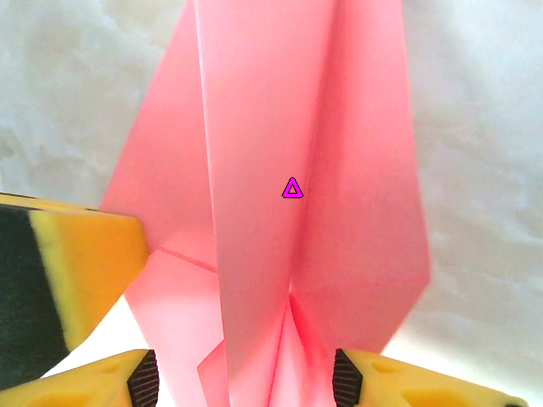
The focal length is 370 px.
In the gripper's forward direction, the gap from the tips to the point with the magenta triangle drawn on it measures 5.5 cm.
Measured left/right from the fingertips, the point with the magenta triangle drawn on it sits 1.7 cm right.
